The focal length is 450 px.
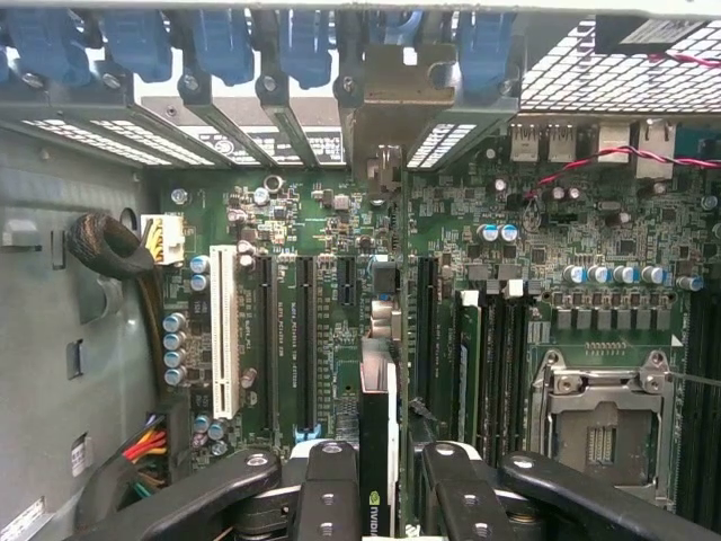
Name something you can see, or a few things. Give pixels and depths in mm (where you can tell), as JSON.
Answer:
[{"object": "CPU socket", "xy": [596, 417], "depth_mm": 233}, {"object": "gpu", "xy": [379, 417]}, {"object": "green motherboard", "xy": [314, 225], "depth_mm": 226}]

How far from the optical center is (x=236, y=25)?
9.8cm

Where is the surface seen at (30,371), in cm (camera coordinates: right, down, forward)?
(-11.1, 3.2, 14.8)

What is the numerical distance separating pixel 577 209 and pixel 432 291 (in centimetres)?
8.5

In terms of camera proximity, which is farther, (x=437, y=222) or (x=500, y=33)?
(x=437, y=222)

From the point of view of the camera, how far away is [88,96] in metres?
0.114

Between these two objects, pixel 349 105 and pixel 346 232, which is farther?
pixel 346 232

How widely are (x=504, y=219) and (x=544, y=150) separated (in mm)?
38

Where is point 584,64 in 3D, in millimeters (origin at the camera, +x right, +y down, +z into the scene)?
(69, -65, 136)

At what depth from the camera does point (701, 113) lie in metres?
0.187

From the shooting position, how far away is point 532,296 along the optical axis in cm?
21.3

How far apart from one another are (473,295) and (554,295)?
5.1 cm

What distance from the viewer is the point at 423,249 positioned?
22.7 centimetres

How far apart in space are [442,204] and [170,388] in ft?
0.553

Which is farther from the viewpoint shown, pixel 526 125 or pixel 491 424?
pixel 491 424

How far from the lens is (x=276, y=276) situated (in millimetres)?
226

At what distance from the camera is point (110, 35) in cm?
10.0

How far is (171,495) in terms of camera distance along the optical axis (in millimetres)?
87
